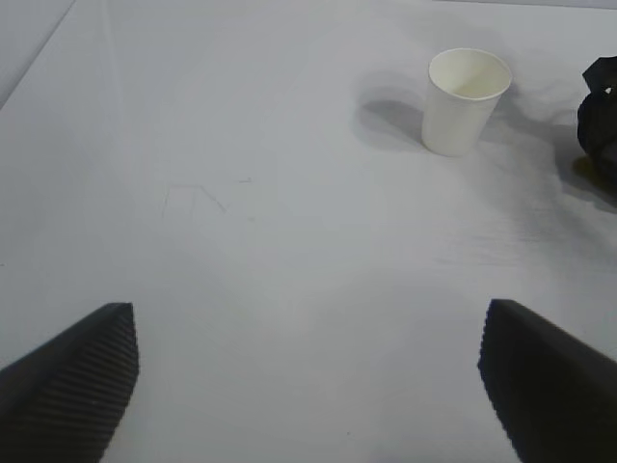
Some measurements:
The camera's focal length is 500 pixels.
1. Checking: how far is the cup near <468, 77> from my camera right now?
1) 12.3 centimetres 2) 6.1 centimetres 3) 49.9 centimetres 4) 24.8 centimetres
3
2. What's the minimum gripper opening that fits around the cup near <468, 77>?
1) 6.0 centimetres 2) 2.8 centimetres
1
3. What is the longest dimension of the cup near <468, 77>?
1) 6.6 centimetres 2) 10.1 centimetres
2
